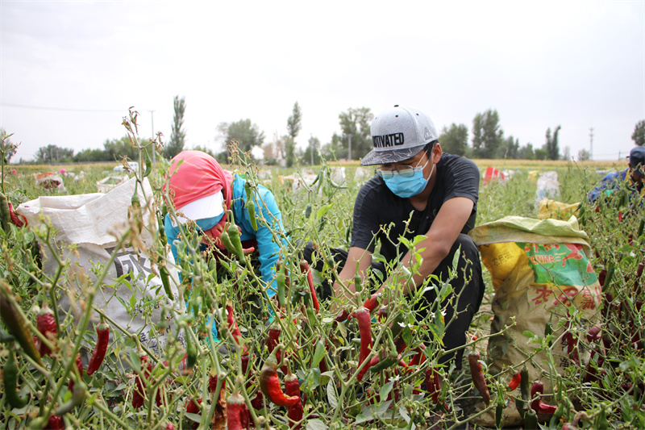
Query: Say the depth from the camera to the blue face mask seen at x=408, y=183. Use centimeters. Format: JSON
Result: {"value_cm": 179.8}
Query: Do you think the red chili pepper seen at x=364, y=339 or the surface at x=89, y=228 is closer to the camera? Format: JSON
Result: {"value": "red chili pepper seen at x=364, y=339"}
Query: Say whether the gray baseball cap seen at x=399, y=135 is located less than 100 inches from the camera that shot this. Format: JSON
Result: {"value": true}
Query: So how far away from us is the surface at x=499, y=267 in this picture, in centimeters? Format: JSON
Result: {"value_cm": 177.0}
